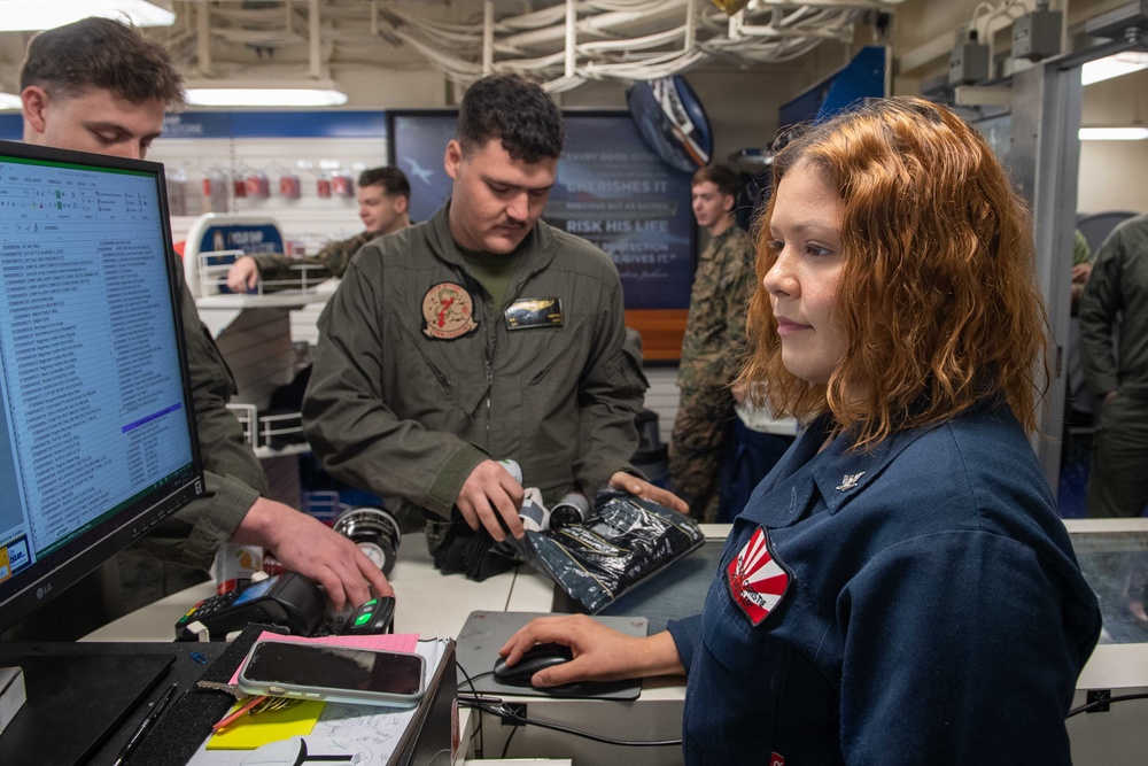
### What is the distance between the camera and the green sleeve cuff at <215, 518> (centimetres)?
124.6 cm

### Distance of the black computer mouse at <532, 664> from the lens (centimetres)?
116.6 cm

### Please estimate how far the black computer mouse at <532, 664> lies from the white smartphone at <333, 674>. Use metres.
0.283 m

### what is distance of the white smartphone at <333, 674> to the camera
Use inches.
36.6 in

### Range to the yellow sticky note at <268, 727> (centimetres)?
89.7 cm

